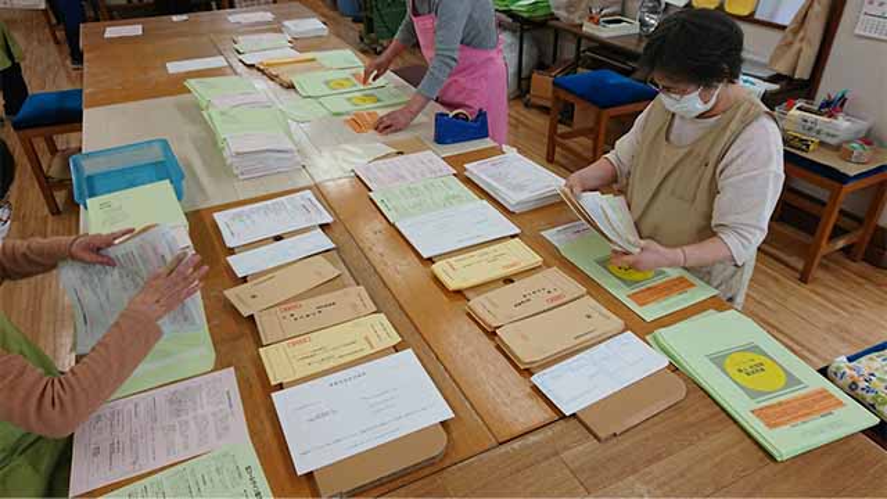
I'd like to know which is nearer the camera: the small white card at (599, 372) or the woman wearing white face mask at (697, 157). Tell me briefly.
Looks like the small white card.
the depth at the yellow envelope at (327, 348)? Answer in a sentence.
It's roughly 1.29 m from the lens.
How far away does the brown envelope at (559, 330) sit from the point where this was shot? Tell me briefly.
1.32 m or so.
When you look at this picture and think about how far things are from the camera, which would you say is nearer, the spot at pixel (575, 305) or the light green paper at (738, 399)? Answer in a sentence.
The light green paper at (738, 399) is nearer the lens.
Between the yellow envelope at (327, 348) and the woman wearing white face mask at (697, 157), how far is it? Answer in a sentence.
It comes to 0.84 m.
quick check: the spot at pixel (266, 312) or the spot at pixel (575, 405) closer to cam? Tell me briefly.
The spot at pixel (575, 405), it seems.
